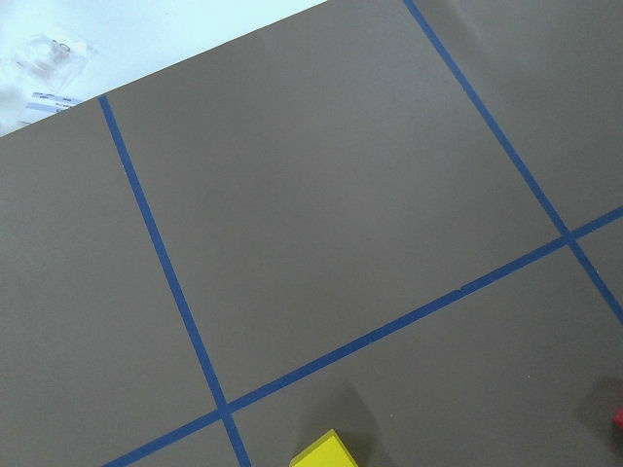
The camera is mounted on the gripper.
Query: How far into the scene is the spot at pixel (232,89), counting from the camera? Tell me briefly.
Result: Maybe 21.6 in.
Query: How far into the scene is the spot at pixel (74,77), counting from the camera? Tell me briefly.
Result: Maybe 26.2 in.
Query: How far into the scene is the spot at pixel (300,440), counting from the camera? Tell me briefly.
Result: Maybe 17.3 in.
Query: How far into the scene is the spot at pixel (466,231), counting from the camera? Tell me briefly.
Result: Maybe 19.3 in.
